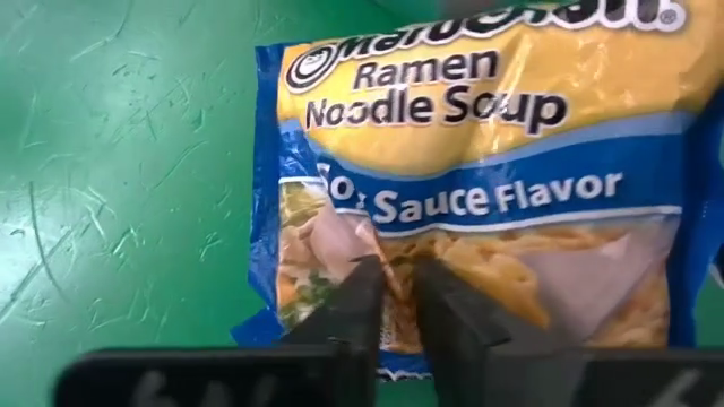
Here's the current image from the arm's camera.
depth from camera for the spot at <60, 291> -> around 0.16 m
what is distance between the spot at <8, 170> and the spot at <60, 291> -> around 0.07 m
Need the closer of the spot at <8, 170> and the spot at <688, 153> to the camera. -> the spot at <688, 153>
From the camera, how far is the spot at <577, 146>? -> around 0.09 m
